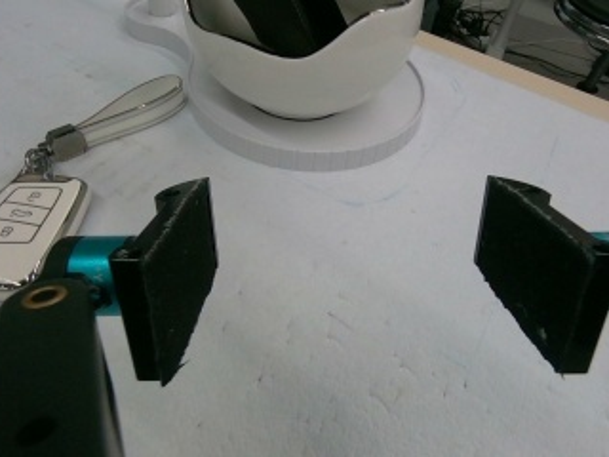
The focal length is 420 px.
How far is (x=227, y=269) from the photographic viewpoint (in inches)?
7.93

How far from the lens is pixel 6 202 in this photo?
19.2cm

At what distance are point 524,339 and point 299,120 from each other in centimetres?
17.3

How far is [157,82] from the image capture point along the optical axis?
0.267 m

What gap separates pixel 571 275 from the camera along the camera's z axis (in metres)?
0.076

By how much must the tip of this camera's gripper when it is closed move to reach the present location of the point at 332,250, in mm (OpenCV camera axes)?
(3, 5, 101)

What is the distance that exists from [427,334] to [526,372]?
45 millimetres

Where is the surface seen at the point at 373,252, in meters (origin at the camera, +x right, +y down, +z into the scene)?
(0.036, 0.012, 0.214)

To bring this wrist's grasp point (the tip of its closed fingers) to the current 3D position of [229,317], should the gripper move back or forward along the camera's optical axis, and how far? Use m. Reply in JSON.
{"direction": "forward", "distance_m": 0.073}

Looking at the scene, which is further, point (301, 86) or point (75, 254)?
point (301, 86)

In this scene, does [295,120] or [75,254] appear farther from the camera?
[295,120]

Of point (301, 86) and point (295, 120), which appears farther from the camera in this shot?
point (295, 120)

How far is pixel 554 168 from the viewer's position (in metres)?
0.270

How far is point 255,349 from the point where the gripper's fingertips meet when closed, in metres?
0.085

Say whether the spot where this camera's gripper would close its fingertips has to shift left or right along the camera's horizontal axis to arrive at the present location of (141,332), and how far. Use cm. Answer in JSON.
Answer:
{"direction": "left", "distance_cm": 4.2}

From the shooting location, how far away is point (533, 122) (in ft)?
0.987

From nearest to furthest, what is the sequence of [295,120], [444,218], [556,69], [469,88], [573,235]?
[573,235], [444,218], [295,120], [469,88], [556,69]

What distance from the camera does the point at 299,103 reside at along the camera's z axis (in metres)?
0.226

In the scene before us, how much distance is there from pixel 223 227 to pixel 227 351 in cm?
6.8

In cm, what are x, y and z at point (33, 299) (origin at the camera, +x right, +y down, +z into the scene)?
(-4.5, 1.2, 7.0)

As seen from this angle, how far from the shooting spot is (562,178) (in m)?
0.264

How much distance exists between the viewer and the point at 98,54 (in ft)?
1.025

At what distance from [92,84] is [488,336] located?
293 millimetres

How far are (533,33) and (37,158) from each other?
86.87 inches

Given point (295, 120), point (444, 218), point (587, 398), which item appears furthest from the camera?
point (295, 120)

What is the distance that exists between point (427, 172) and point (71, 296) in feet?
0.739

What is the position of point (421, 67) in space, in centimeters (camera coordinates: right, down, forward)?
(9.7, -13.2, 33.7)
